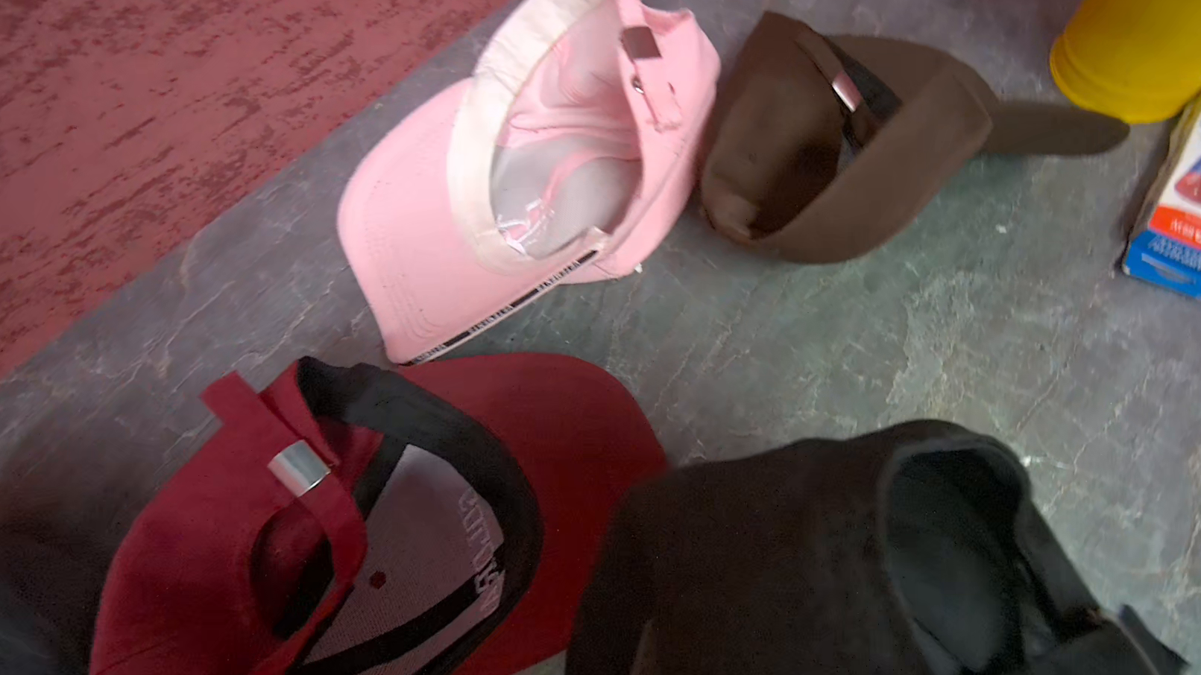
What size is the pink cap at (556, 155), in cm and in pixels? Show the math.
Real size: about 26.8 cm
Edge pixels: (380, 330), (694, 20)
Apparent size = sqrt((694 - 380)^2 + (330 - 20)^2) = 441 px
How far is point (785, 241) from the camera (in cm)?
24.0
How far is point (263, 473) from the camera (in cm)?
23.6
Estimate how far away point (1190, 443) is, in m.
0.26
